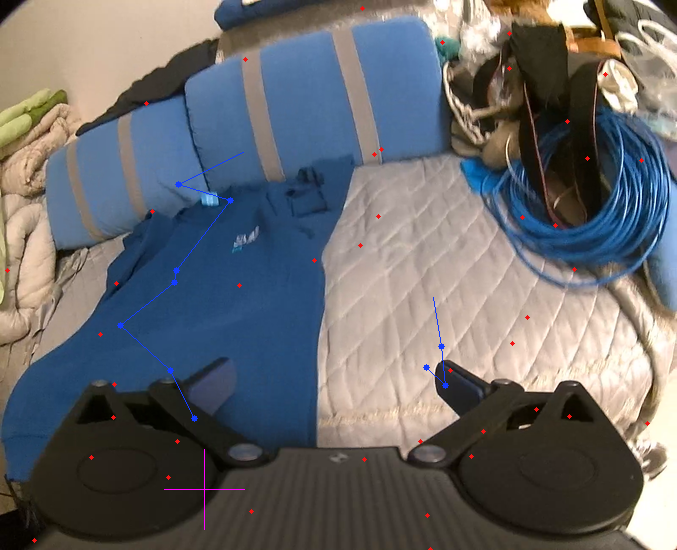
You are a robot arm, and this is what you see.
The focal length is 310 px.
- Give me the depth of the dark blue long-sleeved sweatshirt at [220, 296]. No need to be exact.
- 47cm
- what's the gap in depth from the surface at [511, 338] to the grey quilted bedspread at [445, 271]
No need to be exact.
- 9cm
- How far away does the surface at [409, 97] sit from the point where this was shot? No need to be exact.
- 55cm
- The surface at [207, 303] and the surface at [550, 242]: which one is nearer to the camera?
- the surface at [550, 242]
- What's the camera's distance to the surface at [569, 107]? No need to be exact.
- 35cm
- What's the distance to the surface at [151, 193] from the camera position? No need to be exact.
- 67cm
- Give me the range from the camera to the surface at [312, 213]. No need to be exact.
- 53cm
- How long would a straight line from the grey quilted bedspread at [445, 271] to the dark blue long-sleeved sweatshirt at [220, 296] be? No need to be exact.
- 33cm
